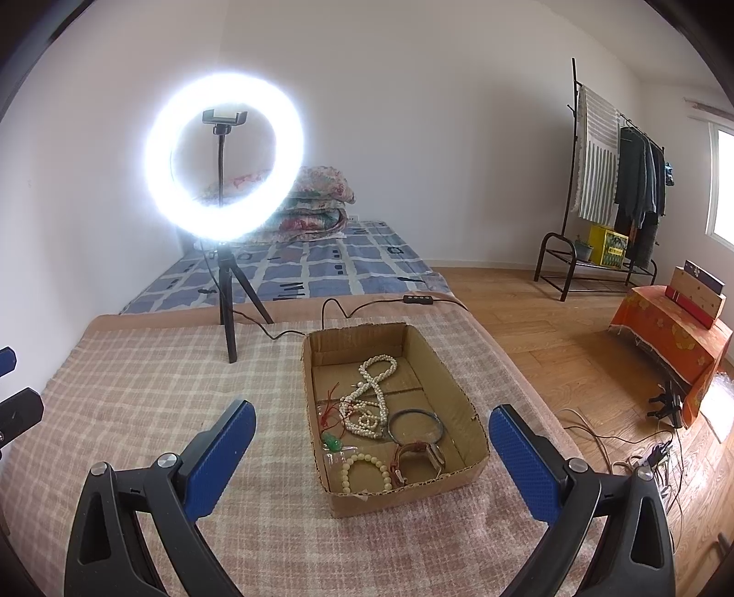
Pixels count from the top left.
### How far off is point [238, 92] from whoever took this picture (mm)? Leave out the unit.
273

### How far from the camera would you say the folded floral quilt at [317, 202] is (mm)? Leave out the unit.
1087

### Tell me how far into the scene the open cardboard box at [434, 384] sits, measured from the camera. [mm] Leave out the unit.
371

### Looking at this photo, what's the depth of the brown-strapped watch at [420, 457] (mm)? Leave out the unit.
291

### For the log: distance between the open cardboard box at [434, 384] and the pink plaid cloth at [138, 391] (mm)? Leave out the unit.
481

